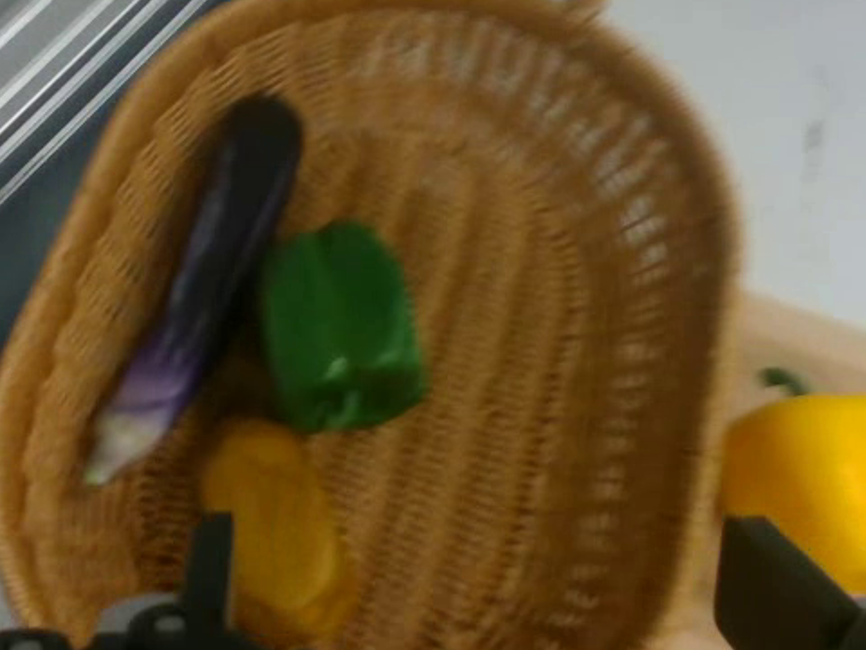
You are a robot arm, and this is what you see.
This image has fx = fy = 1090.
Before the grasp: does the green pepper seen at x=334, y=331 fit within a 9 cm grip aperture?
Yep.
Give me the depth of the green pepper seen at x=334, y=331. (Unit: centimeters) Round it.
43
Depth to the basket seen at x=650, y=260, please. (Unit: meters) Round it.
0.46
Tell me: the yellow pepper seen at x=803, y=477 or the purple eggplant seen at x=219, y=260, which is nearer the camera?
yellow pepper
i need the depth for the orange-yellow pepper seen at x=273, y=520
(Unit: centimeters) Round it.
41
